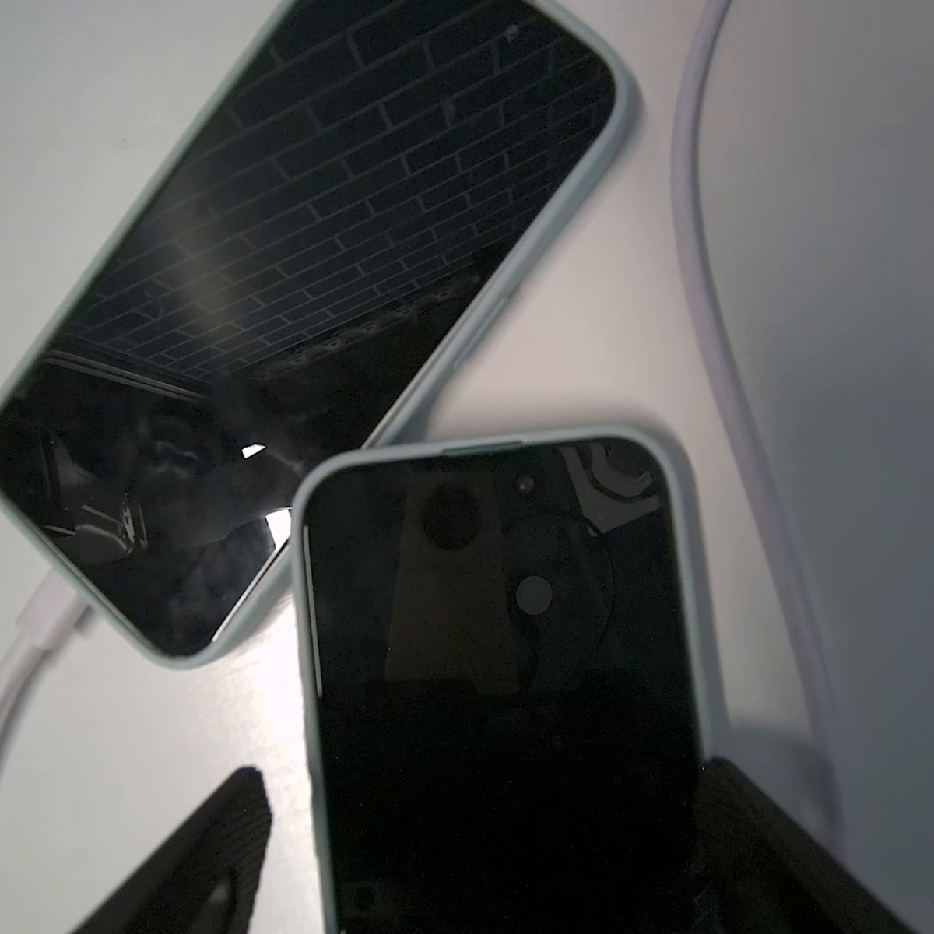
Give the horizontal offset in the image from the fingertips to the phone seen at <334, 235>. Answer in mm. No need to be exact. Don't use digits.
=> left: twenty-nine millimetres
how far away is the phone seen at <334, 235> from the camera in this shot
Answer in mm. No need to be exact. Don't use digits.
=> one hundred ten millimetres
